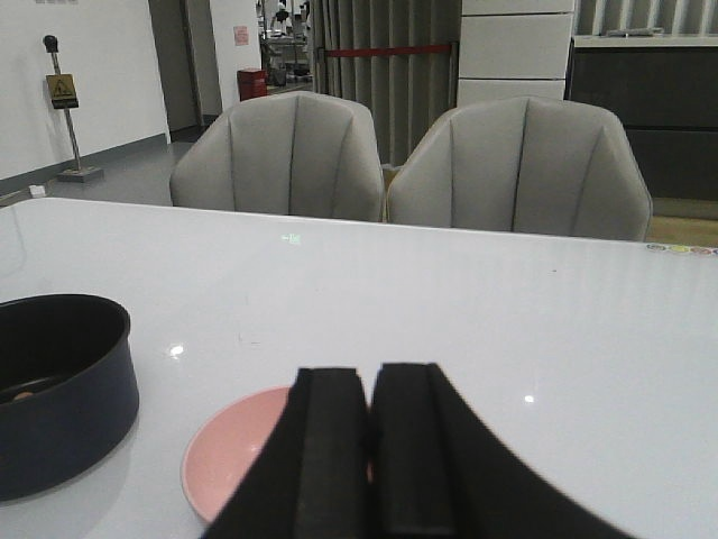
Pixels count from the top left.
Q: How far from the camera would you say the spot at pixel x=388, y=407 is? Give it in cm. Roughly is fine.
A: 9
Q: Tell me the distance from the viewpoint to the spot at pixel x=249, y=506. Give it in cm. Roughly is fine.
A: 7
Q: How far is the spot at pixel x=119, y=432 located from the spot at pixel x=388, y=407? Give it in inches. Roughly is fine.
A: 17
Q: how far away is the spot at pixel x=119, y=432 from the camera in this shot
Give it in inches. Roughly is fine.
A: 18
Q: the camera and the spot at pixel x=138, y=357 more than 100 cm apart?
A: No
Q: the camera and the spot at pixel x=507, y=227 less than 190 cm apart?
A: Yes
